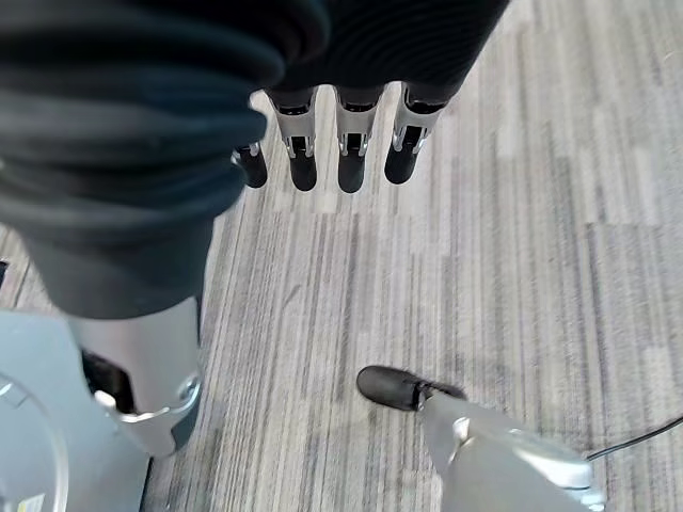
What's the depth to the spot at pixel (84, 133)? Give it in cm. -> 3.8
Is the spot at pixel (283, 258) nearer the camera than the spot at pixel (438, 108), or is it the reverse? -> spot at pixel (438, 108)
i need the depth for the spot at pixel (297, 206)
Give it in cm. -> 69.9
the depth at the spot at pixel (647, 441)? Give it in cm. -> 51.0
Less than 50 centimetres from the camera: is that where the spot at pixel (431, 190) is? (yes/no) -> no
What's the distance from my viewpoint to the spot at pixel (434, 313)? Give it in cm. -> 61.1
